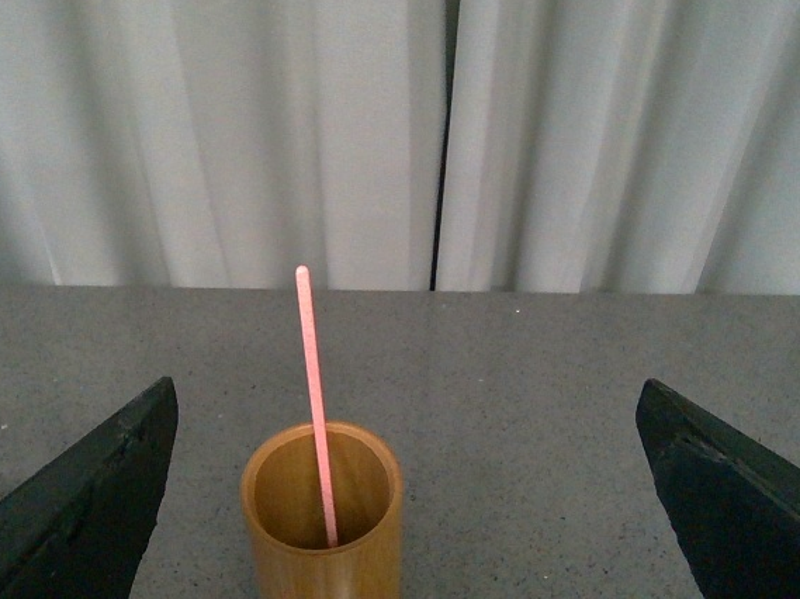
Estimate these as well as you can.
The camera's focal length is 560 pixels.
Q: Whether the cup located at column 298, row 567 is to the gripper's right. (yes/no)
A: No
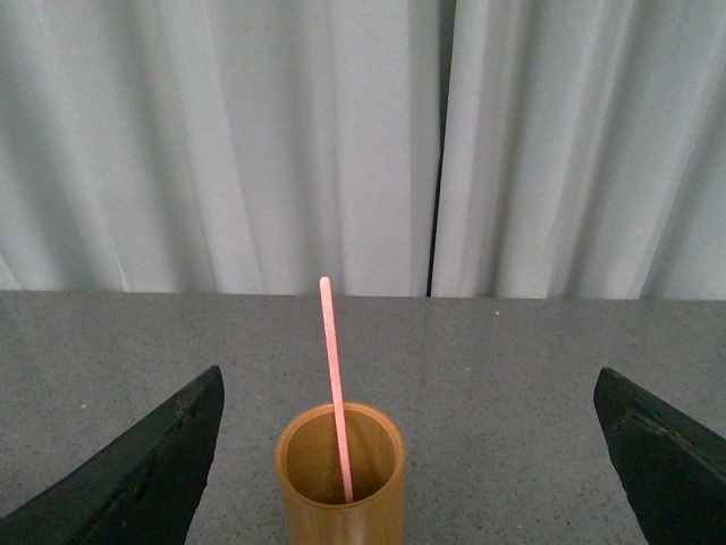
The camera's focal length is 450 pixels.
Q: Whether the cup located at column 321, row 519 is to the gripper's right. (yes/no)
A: No
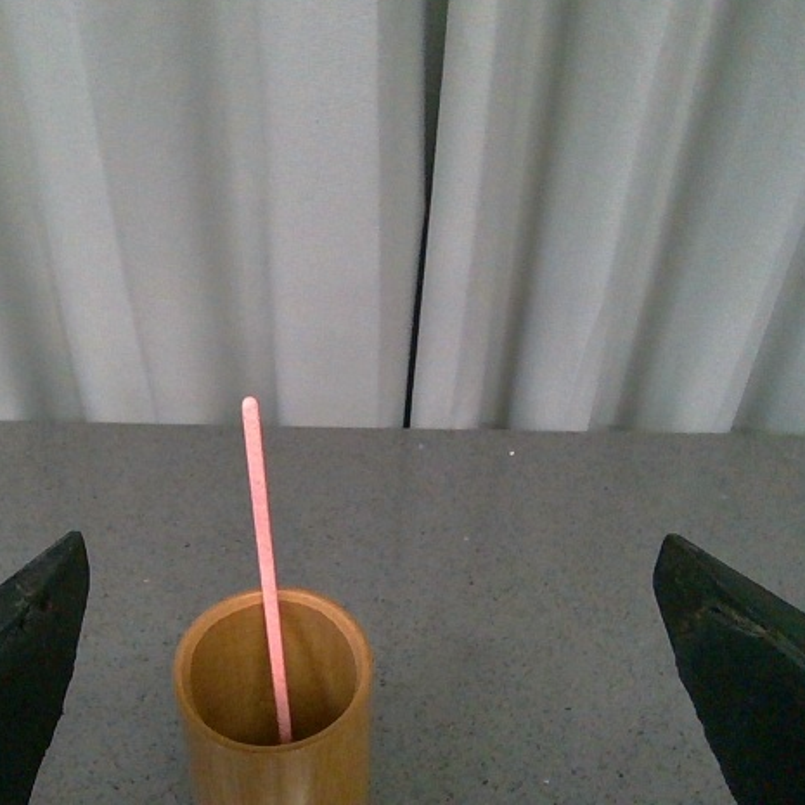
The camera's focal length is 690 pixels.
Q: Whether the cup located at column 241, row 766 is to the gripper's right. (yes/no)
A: No
